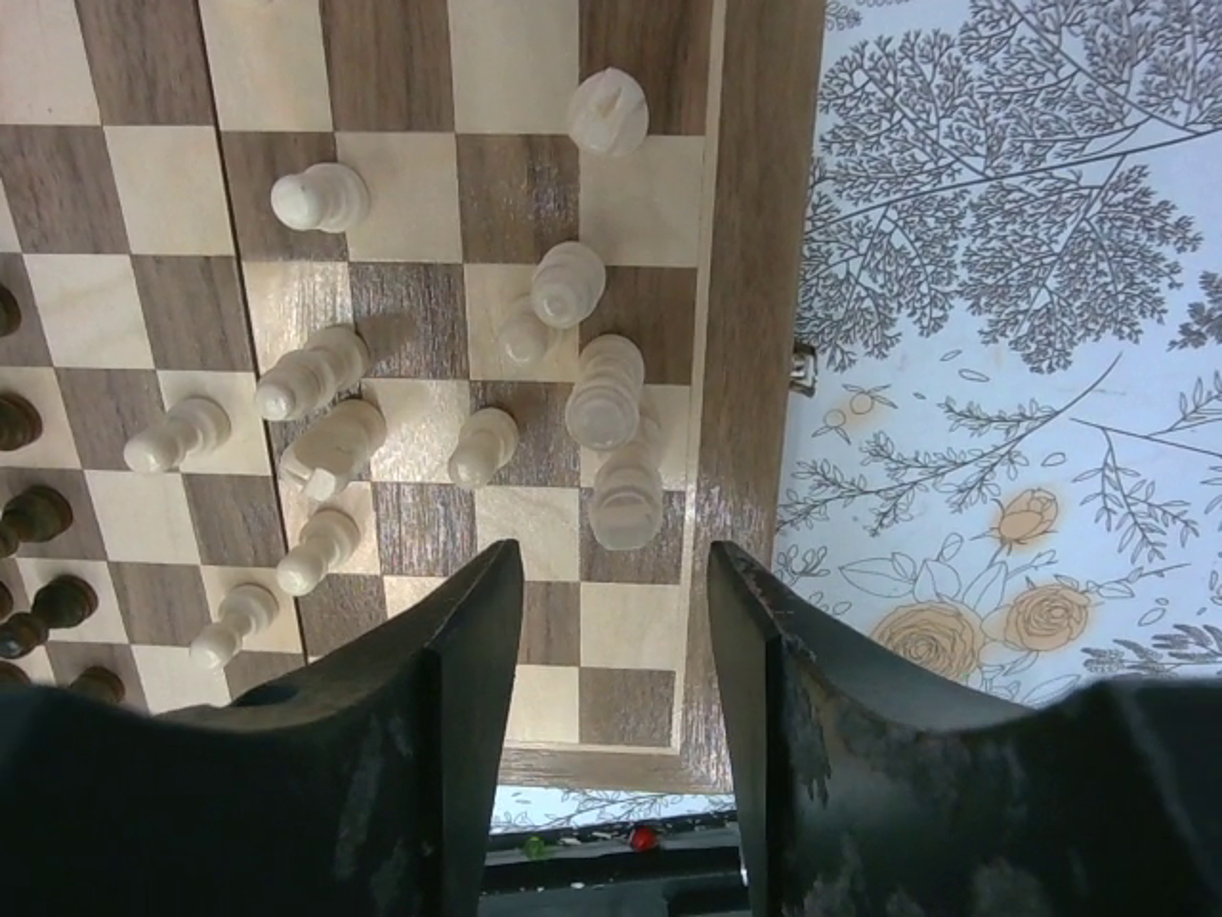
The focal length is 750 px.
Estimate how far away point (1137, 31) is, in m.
0.186
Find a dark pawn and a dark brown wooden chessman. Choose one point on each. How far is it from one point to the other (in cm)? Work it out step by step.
Dark pawn: at (35, 514), depth ~ 21.3 cm
Dark brown wooden chessman: at (65, 600), depth ~ 22.6 cm
Difference in the image plane ~ 2.7 cm
Depth difference = 22.6 - 21.3 = 1.3 cm
Straight-line distance = sqrt(difference in the image plane**2 + depth difference**2) = sqrt(2.7**2 + 1.3**2) = 3.0 cm
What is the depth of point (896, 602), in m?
0.250
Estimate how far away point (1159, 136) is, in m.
0.194
